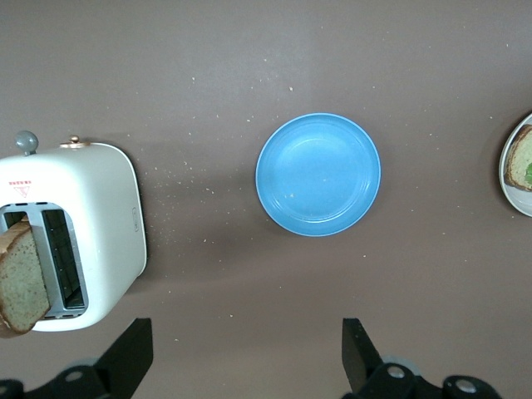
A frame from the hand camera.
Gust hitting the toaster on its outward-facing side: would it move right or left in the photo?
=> Right
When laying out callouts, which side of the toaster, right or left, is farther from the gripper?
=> Left
